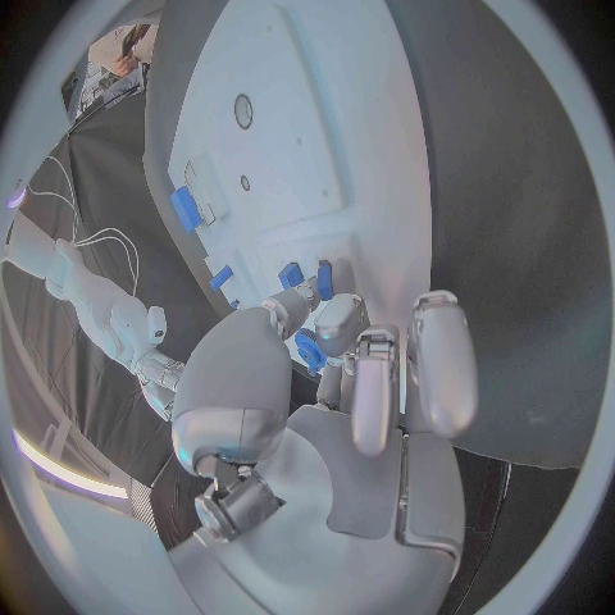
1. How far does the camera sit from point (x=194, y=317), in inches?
42.1 in
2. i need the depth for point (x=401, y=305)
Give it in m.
0.119 m
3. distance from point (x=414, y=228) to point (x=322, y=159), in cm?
6.2 cm
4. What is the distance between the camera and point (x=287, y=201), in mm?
121 mm
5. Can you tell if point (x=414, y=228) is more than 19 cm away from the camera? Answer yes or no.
No
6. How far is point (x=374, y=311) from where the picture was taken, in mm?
138 mm
